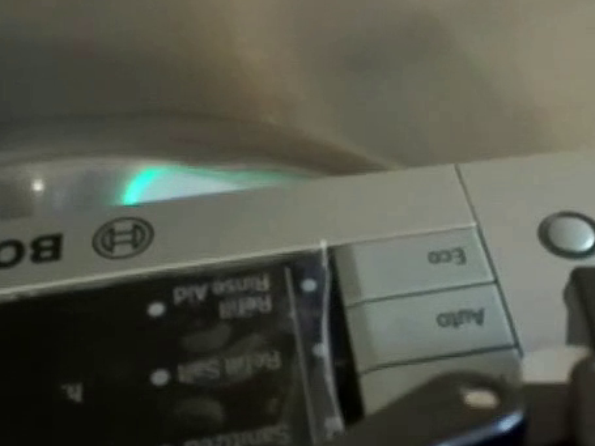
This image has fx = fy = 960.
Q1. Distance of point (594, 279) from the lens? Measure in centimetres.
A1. In camera coordinates, point (594, 279) has a depth of 16 cm.

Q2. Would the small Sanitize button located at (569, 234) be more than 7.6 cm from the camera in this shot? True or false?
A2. True.

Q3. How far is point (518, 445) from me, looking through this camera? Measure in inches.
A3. Point (518, 445) is at a depth of 5 in.

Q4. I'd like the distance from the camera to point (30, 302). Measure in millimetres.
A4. Looking through the camera, point (30, 302) is about 186 mm away.

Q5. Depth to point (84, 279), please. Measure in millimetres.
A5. The camera sees point (84, 279) at a depth of 189 mm.

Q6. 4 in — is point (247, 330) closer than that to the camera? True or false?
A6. False.

